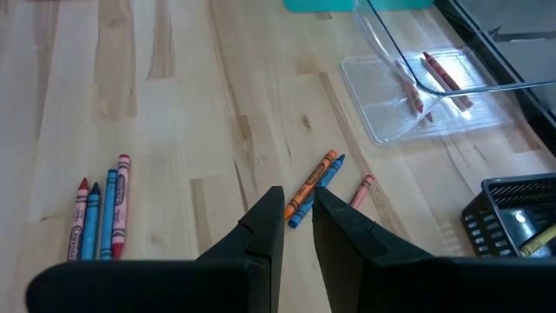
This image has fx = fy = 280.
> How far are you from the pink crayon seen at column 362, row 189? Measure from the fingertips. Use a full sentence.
The Euclidean distance from the gripper fingertips to the pink crayon seen at column 362, row 189 is 17.7 cm.
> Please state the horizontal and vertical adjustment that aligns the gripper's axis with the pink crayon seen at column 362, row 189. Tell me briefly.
Shift 7.3 cm to the right and 7.0 cm down.
